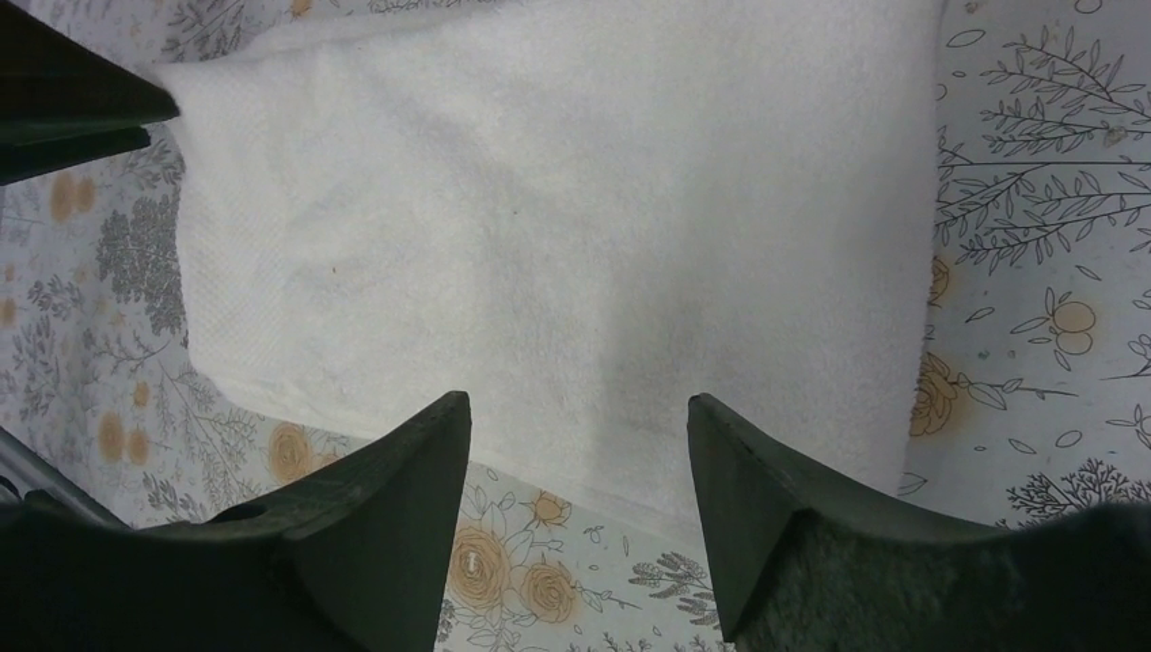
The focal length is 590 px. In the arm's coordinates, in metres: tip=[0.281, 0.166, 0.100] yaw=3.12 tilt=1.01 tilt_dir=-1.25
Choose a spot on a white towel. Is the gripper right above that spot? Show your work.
White towel: pixel (565, 207)
Spot straight below the gripper: (670, 389)
Offset right in the image ≈ -0.044 m
Offset up in the image ≈ 0.071 m
Image right, in the arm's axes = (cos(yaw), sin(yaw)) = (cos(3.12), sin(3.12)) = (-1.000, 0.022)
Image up, in the arm's axes = (-sin(yaw), cos(yaw)) = (-0.022, -1.000)
Move = offset right × image right + offset up × image up = -0.044 × (-1.000, 0.022) + 0.071 × (-0.022, -1.000) = (0.042, -0.072) m
Goal = tip + move = (0.281, 0.166) + (0.042, -0.072) = (0.323, 0.094) m
Distance to move = √(0.042² + (-0.072)²) = 0.083 m
Lined up (within 0.02 m)? 0.083 ≥ 0.02, so no
